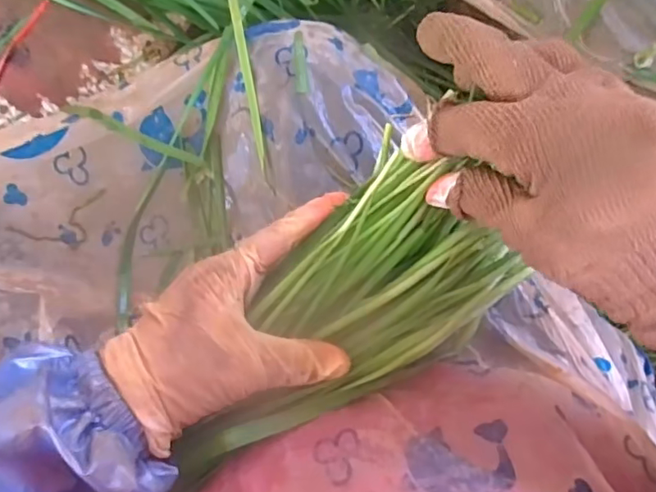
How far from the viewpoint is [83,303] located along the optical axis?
14.37 inches

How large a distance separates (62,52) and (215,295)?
37.2cm

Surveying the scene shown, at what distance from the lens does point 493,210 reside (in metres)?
0.256

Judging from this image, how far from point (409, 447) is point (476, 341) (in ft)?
0.322

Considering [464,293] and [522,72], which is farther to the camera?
[464,293]

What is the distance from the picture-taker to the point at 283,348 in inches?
10.65

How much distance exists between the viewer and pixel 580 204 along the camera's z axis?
21.4cm

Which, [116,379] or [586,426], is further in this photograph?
[586,426]

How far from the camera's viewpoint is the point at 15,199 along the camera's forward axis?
361 millimetres

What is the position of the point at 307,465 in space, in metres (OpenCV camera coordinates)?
(-0.010, 0.103, 0.261)

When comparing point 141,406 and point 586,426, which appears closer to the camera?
point 141,406

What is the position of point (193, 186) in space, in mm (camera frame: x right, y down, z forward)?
(-100, -44, 395)

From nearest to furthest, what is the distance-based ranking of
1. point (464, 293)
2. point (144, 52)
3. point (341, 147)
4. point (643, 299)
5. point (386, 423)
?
point (643, 299), point (386, 423), point (464, 293), point (341, 147), point (144, 52)

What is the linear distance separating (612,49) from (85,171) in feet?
1.317

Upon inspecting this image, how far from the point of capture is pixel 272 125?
1.173ft

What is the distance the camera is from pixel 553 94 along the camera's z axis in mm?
224

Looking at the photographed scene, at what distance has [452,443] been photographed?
0.271 meters

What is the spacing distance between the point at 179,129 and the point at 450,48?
0.209 m

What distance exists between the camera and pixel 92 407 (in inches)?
9.13

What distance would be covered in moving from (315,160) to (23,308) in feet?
0.684

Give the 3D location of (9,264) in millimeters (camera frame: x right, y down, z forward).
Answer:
(-219, 12, 366)

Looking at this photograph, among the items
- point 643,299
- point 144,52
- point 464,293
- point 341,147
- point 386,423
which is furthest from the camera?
point 144,52

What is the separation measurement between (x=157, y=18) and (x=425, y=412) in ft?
1.371
